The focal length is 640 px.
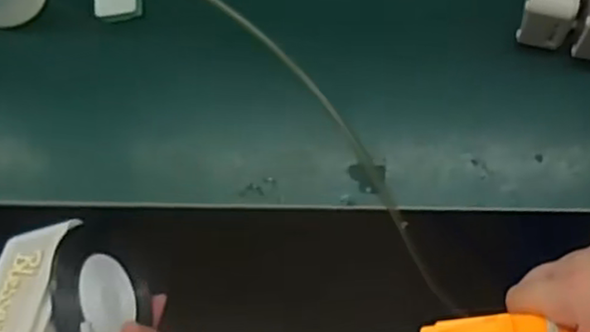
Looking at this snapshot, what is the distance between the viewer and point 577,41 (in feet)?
1.92

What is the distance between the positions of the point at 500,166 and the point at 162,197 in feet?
1.08

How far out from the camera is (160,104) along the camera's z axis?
703mm

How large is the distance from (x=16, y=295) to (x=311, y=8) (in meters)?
0.44

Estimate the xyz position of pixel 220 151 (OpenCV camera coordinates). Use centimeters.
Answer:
(-6.8, -1.5, 67.8)

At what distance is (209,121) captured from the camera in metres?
0.69

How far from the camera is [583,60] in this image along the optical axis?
23.67 inches

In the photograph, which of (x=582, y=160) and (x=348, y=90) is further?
(x=348, y=90)

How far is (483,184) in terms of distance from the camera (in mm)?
606

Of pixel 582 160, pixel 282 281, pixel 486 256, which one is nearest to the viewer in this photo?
pixel 582 160

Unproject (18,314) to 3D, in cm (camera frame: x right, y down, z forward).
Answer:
(-14.7, 8.2, 41.8)

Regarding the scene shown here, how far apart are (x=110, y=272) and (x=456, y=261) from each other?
33.9 cm

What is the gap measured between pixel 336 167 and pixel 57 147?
0.28m

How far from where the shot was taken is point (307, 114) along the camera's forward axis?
2.183 feet

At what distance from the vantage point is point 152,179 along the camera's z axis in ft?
2.25

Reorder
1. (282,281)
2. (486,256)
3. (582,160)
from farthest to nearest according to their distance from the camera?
(282,281) → (486,256) → (582,160)

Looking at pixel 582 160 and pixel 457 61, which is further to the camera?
pixel 457 61

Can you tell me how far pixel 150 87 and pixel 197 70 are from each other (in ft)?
0.16

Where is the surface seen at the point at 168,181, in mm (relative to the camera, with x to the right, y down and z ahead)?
(-115, 14, 681)

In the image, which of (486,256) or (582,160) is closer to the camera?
(582,160)

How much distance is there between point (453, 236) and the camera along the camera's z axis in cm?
65.4

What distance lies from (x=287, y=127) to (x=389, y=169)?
113 mm

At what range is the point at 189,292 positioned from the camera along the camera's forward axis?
719 millimetres
